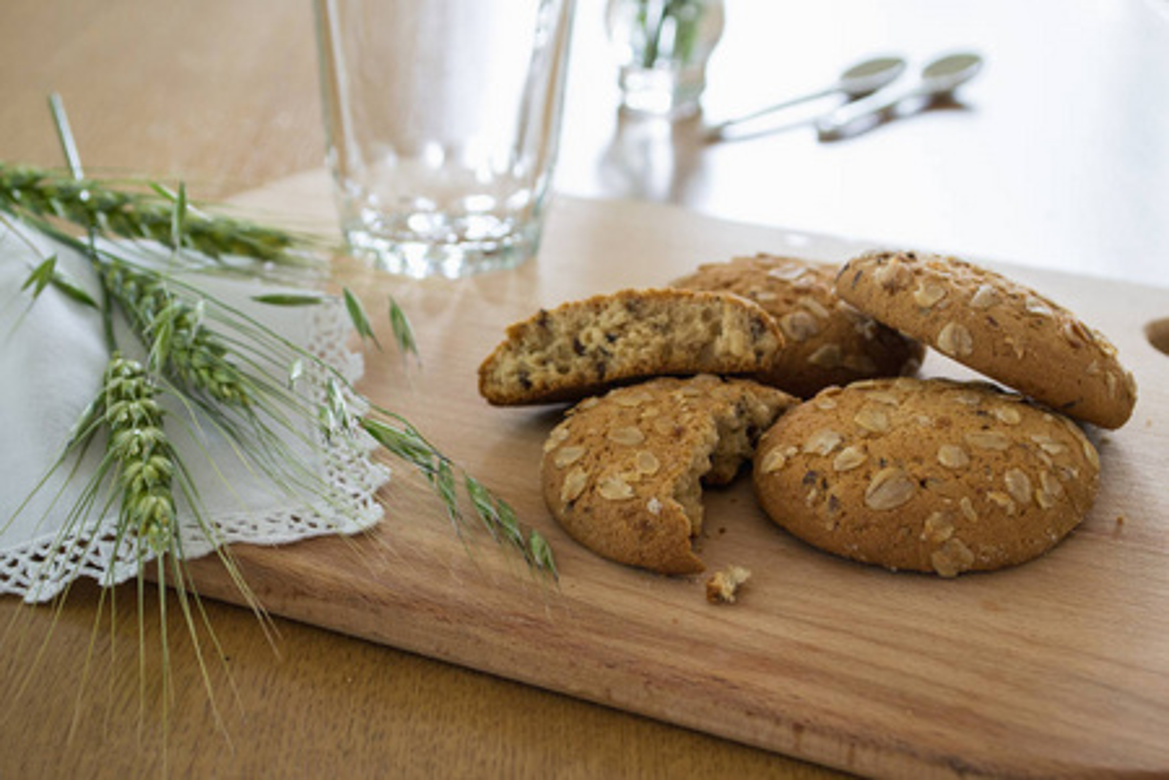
Please report the distance between the lens and the wheat stalk at <138, 451>.
The wheat stalk at <138, 451> lies at roughly 475 millimeters from the camera.
To pick up the wheat stalk at <138, 451>, how wide is it across?
In reality, the wheat stalk at <138, 451> is 16 millimeters wide.
What is the distance between the camera and the round oat cookie at <926, 474>?
The round oat cookie at <926, 474> has a depth from the camera of 479 millimeters.
how long the round oat cookie at <926, 474> is?
The object referred to as the round oat cookie at <926, 474> is roughly 84 millimeters long.
